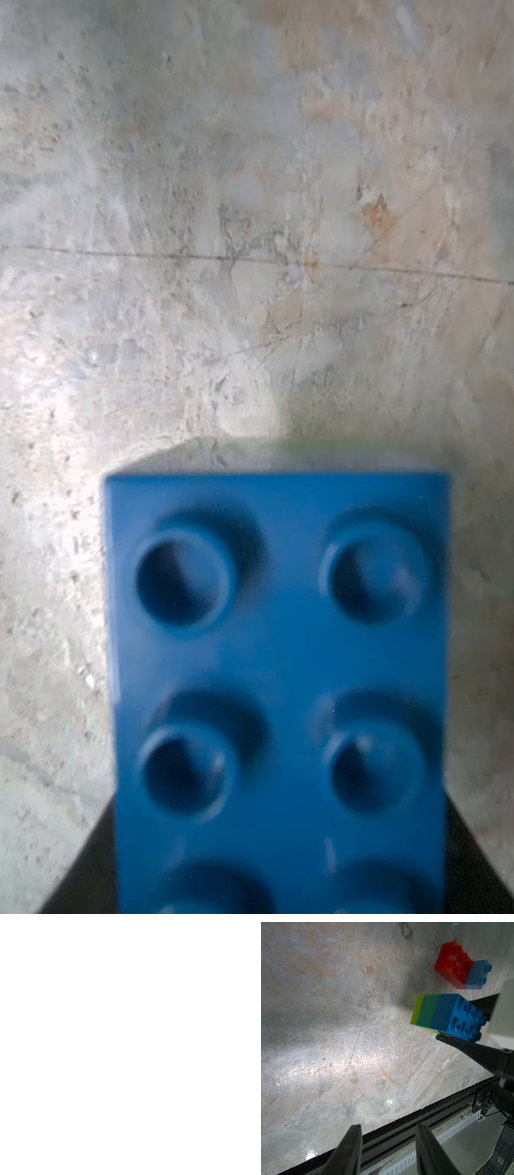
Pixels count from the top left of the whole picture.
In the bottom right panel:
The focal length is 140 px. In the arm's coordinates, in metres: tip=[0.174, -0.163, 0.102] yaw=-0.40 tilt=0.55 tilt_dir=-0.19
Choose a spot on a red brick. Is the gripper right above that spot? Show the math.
Red brick: pixel (451, 964)
Going straight down, the gripper lands at: (347, 1069)
Error right in the image ≈ 0.144 m
Error up in the image ≈ 0.115 m
Image right, in the arm's axes = (cos(yaw), sin(yaw)) = (cos(-0.40), sin(-0.40)) = (0.921, -0.389)
Image up, in the arm's axes = (-sin(yaw), cos(yaw)) = (0.389, 0.921)
Move = error right × image right + error up × image up = 0.144 × (0.921, -0.389) + 0.115 × (0.389, 0.921) = (0.177, 0.050) m
Target = tip + move = (0.174, -0.163) + (0.177, 0.050) = (0.351, -0.113) m
Distance to move = √(0.177² + 0.050²) = 0.184 m
Lined up (within 0.02 m)? 0.184 ≥ 0.02, so no
